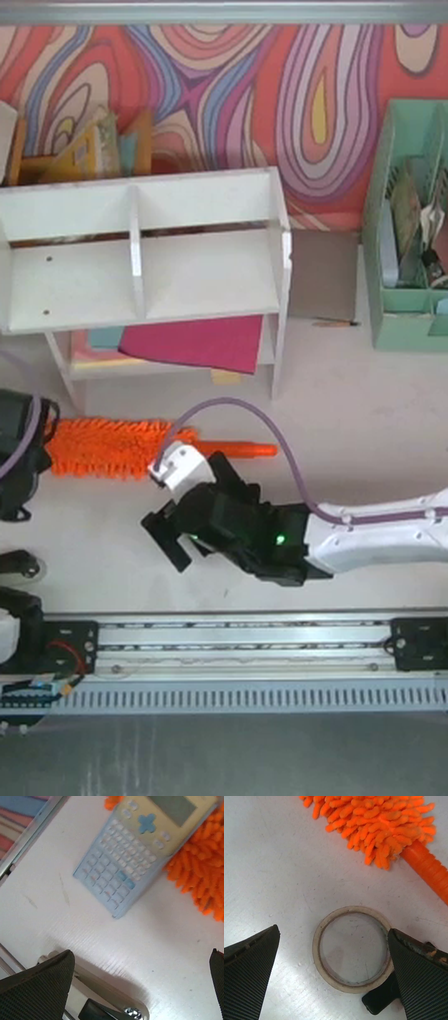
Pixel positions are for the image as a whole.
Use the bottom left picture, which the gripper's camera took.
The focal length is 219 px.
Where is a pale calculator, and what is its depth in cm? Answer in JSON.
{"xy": [144, 846], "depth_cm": 22.3}
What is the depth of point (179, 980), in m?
0.265
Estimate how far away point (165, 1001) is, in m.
0.269
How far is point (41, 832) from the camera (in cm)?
28.8
